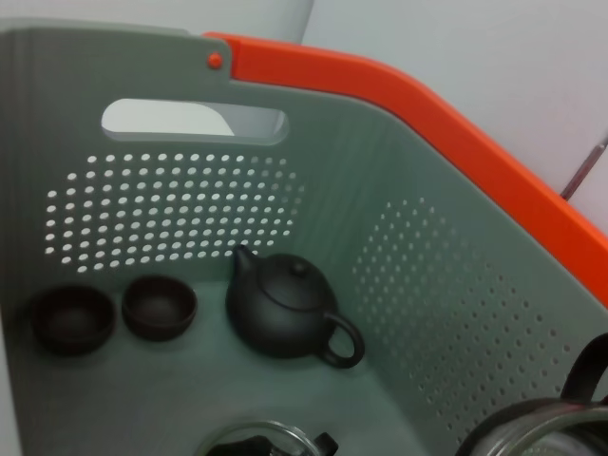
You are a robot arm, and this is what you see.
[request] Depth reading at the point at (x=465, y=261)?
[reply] Depth: 13.4 in.
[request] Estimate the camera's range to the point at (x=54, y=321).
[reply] Depth: 14.0 in.
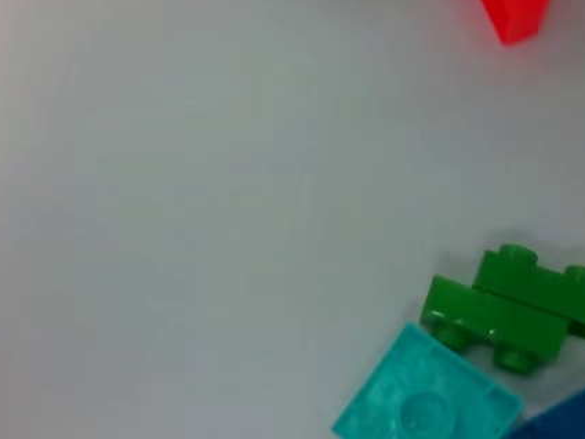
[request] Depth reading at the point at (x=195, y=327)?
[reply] Depth: 8.2 in.
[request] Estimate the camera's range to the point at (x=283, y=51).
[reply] Depth: 9.0 in.
